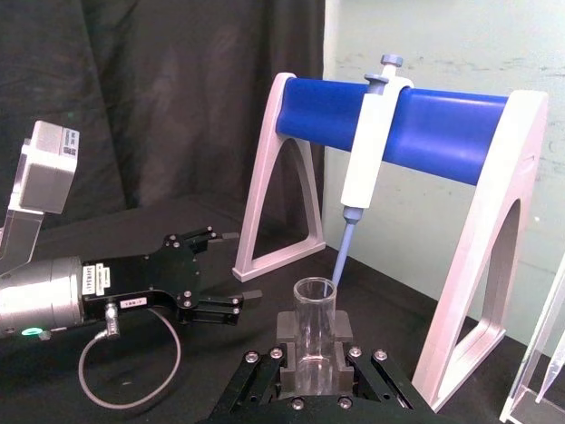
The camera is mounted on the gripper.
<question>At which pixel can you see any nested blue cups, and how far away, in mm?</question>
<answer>This photo doesn't show any nested blue cups.</answer>
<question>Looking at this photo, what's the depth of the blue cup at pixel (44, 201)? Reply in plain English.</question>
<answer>I'd need a view that shows the blue cup, and this one doesn't.</answer>
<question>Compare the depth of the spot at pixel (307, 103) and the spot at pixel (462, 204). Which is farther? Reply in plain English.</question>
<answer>Of the spot at pixel (307, 103) and the spot at pixel (462, 204), the more distant from the viewpoint is the spot at pixel (462, 204).</answer>
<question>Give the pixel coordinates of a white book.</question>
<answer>I don't see a white book.</answer>
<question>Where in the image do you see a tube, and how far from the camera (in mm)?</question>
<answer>(313, 312), 142 millimetres</answer>
